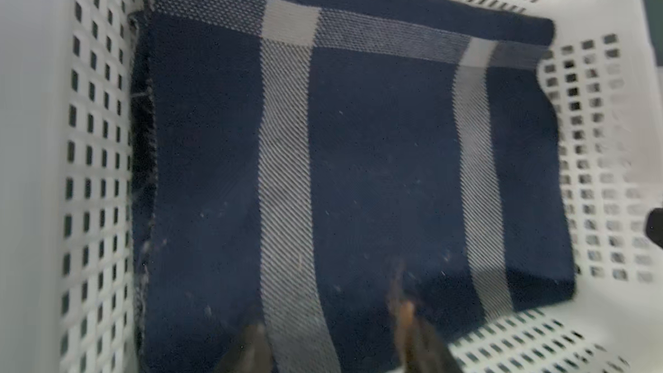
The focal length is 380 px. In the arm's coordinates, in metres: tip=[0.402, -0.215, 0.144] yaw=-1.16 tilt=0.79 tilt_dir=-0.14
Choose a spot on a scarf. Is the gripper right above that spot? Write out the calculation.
Scarf: pixel (359, 154)
Where the gripper would land: (247, 282)
Offset right in the image ~ 0.063 m
Offset up in the image ~ 0.061 m
Image right, in the arm's axes = (cos(yaw), sin(yaw)) = (cos(-1.16), sin(-1.16)) = (0.399, -0.917)
Image up, in the arm's axes = (-sin(yaw), cos(yaw)) = (0.917, 0.399)
Move = offset right * image right + offset up * image up = 0.063 * (0.399, -0.917) + 0.061 * (0.917, 0.399) = (0.081, -0.033) m
New position = tip + move = (0.402, -0.215) + (0.081, -0.033) = (0.483, -0.248) m
Length of the move = sqrt(0.081**2 + (-0.033)**2) = 0.087 m
Lined up (within 0.02 m)? 0.087 >= 0.02, so no
